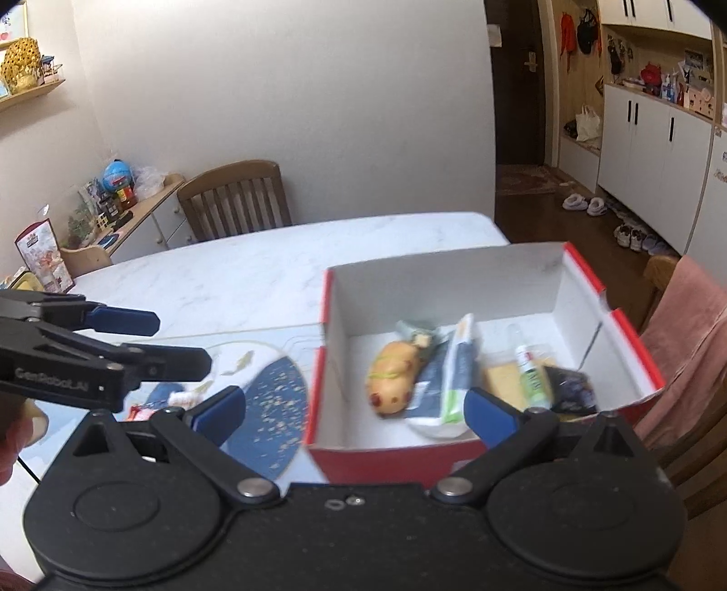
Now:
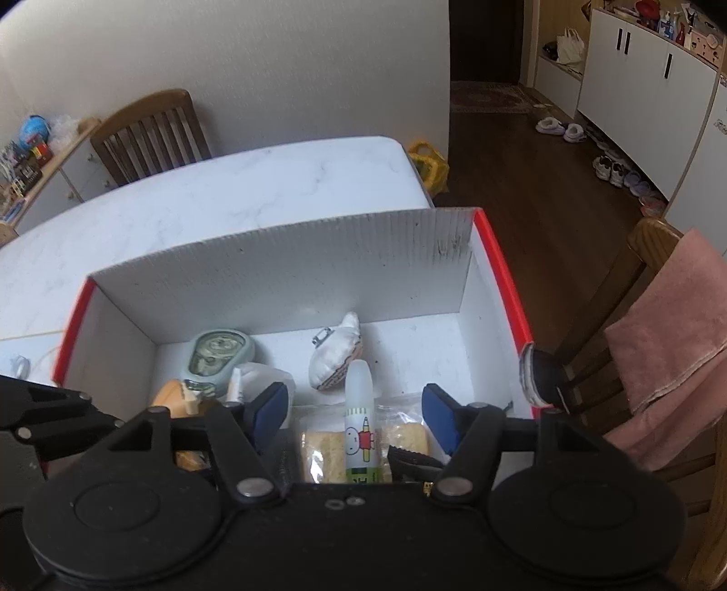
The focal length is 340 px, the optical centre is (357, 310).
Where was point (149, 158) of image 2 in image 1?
[231, 220]
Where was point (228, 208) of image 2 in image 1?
[375, 254]
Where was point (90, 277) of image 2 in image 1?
[329, 271]
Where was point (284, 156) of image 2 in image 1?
[406, 223]
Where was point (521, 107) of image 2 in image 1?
[548, 186]
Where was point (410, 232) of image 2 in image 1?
[535, 256]
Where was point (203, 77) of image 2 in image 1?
[289, 154]
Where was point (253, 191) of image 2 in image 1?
[392, 245]
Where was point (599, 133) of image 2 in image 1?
[617, 204]
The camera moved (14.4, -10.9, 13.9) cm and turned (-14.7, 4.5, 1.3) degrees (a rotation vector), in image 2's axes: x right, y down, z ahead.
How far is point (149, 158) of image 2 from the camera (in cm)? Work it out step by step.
Same point in image 1: (231, 220)
Lens distortion: too large to triangulate
Depth by eye: about 101.6 cm
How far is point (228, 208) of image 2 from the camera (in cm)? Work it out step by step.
Same point in image 1: (375, 254)
Lens distortion: too large to triangulate
Depth by eye: about 38.8 cm
